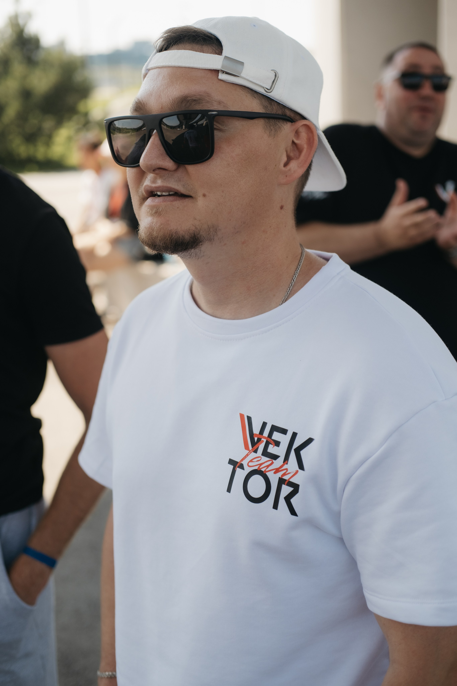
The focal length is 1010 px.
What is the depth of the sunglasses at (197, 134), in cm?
99.7
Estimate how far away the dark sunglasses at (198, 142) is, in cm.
99.7
